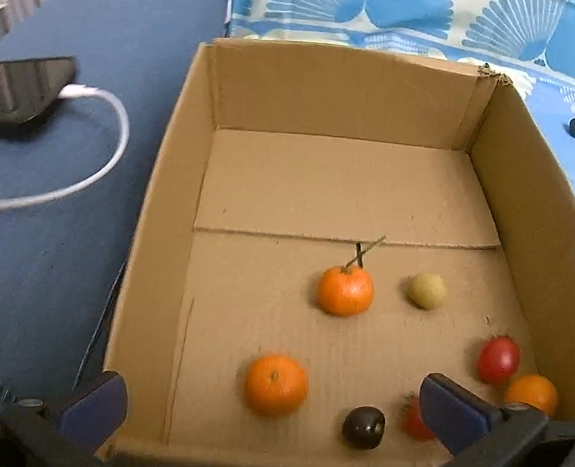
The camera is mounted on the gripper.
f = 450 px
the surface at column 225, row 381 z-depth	284 mm
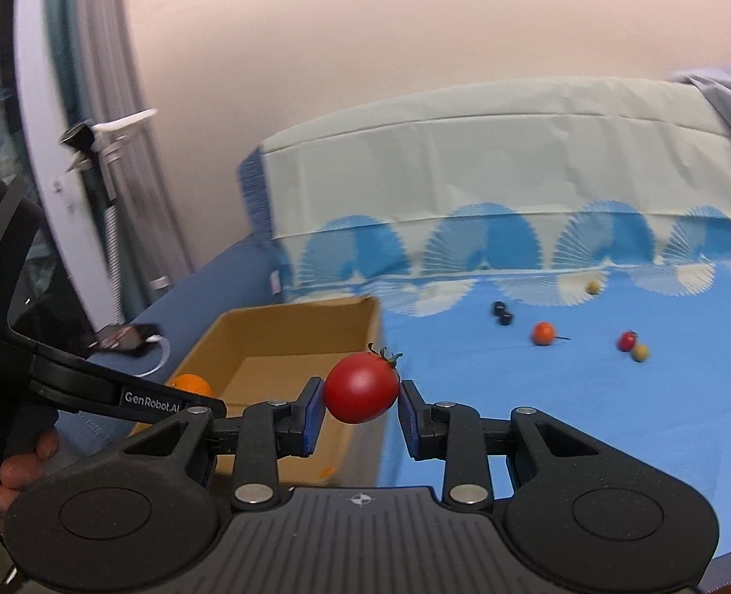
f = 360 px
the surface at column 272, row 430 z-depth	82 mm
